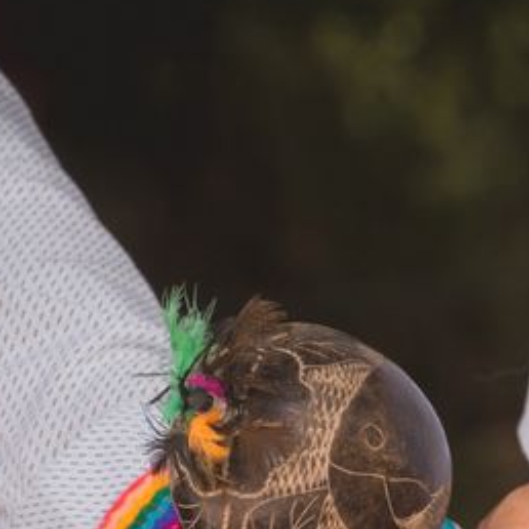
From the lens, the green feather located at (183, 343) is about 1126 mm away.
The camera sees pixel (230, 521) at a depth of 1107 mm.
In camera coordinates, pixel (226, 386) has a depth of 1112 mm.
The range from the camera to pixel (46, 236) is 1266 mm.
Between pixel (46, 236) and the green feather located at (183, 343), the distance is 166 mm.
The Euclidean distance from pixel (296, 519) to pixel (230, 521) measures 24 mm.
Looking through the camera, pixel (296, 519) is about 1103 mm away.
